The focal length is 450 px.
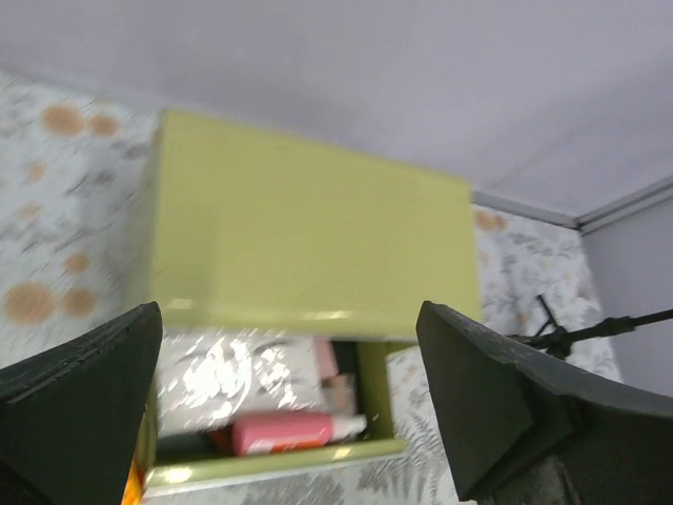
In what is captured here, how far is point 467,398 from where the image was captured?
4.43 inches

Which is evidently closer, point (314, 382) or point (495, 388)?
point (495, 388)

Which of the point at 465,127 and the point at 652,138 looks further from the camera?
the point at 652,138

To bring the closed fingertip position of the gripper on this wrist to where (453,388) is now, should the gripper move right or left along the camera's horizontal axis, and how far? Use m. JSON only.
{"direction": "right", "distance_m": 0.046}

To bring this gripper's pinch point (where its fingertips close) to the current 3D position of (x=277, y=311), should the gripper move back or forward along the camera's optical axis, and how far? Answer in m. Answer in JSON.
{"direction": "forward", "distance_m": 0.154}

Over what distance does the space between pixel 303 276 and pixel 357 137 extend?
1.190ft

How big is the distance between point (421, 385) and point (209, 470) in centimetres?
30.0

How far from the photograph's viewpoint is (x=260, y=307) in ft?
0.97

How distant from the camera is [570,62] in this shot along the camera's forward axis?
1.757 ft

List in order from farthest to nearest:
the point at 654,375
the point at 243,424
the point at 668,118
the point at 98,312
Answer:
the point at 654,375
the point at 668,118
the point at 98,312
the point at 243,424

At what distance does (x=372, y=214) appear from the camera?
1.189 ft

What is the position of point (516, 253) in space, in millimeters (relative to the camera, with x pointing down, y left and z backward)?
(1, -291, -762)

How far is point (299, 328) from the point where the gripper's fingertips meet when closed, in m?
0.17

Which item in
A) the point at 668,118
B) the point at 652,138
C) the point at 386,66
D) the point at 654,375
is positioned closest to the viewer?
the point at 386,66

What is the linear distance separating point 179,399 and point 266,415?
7.7 cm

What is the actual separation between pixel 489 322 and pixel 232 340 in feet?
1.35

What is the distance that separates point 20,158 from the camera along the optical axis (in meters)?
0.42

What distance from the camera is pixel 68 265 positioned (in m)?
0.41

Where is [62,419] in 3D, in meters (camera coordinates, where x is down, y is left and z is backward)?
(0.031, 0.051, -0.079)

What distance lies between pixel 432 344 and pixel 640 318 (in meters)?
0.52

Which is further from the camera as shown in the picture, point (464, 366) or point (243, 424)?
point (243, 424)

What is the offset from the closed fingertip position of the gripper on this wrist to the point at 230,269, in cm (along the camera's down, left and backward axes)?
(-0.9, 5.4, -14.2)

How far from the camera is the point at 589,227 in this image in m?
0.91

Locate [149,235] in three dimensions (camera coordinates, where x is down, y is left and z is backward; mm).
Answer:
(-11, 119, -279)

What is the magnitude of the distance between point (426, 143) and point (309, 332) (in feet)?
1.40

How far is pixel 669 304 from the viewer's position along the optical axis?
79.5cm

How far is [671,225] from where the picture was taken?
31.71 inches
